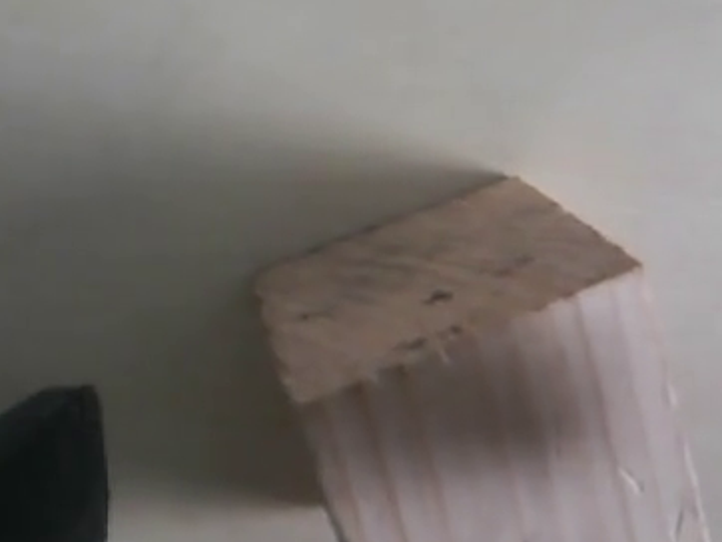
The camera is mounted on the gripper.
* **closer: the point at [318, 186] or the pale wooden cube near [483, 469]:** pale wooden cube near [483, 469]
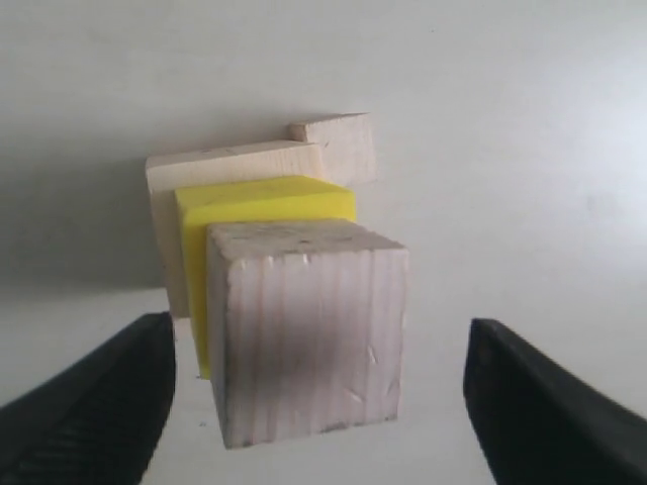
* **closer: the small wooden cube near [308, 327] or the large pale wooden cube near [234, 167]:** small wooden cube
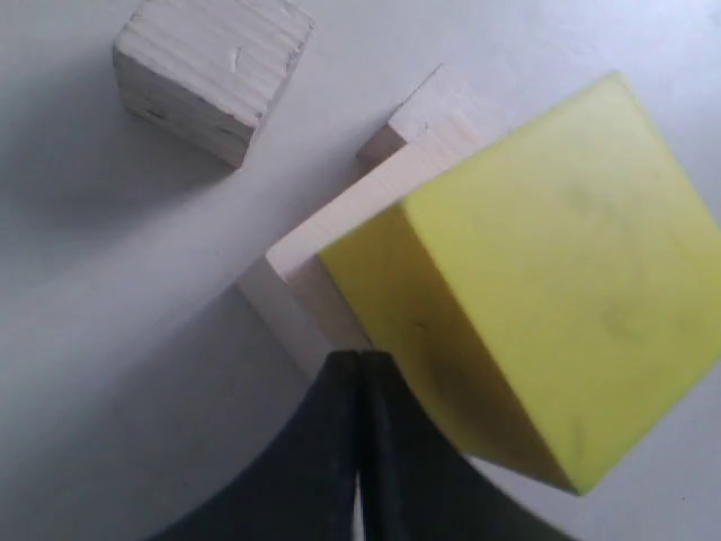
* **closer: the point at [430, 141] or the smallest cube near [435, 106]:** point at [430, 141]
